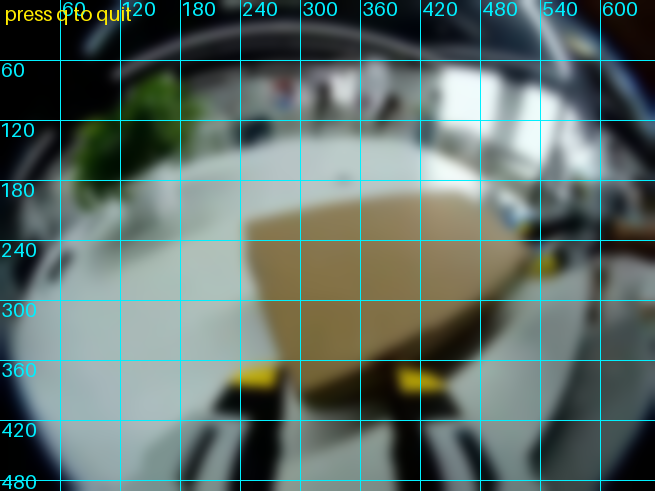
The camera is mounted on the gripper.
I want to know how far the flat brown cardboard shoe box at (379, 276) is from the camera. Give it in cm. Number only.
13.6

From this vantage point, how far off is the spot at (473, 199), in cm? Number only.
24.6

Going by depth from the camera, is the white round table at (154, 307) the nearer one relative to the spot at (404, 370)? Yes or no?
no

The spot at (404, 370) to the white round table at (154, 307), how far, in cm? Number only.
30.1

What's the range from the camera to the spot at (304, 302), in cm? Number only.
12.1

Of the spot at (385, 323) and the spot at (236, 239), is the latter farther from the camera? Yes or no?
yes

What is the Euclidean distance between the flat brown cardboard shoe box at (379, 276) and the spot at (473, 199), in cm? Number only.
21.7

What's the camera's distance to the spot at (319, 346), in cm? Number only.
10.2

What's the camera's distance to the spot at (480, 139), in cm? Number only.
316.8

